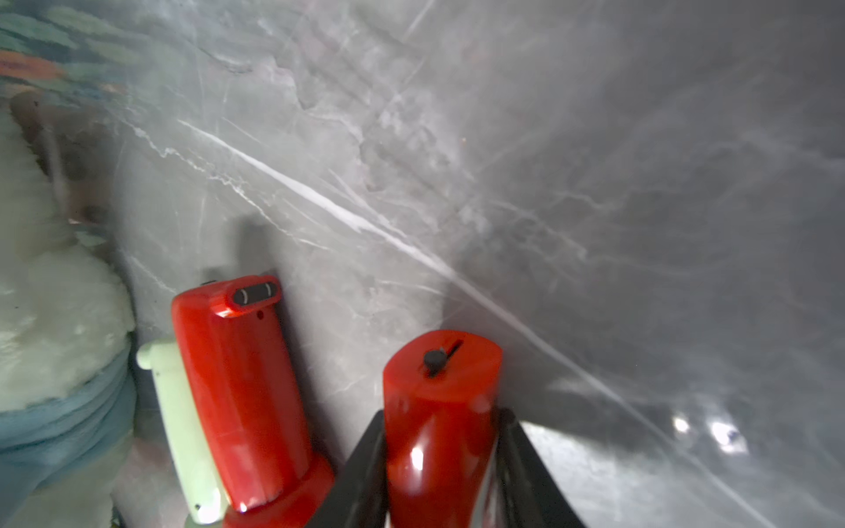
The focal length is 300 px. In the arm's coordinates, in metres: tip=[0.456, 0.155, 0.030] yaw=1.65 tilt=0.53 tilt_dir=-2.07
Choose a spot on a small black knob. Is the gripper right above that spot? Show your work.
Small black knob: pixel (434, 358)
Going straight down, the gripper lands at: (438, 426)
Offset right in the image ~ 0.005 m
Offset up in the image ~ 0.029 m
Image right, in the arm's axes = (cos(yaw), sin(yaw)) = (cos(1.65), sin(1.65)) = (-0.079, 0.997)
Image up, in the arm's axes = (-sin(yaw), cos(yaw)) = (-0.997, -0.079)
Move = offset right * image right + offset up * image up = 0.005 * (-0.079, 0.997) + 0.029 * (-0.997, -0.079) = (-0.029, 0.003) m
Goal = tip + move = (0.456, 0.155) + (-0.029, 0.003) = (0.427, 0.158) m
Distance to move = sqrt((-0.029)**2 + 0.003**2) = 0.029 m
Lined up (within 0.02 m)? 0.029 >= 0.02, so no
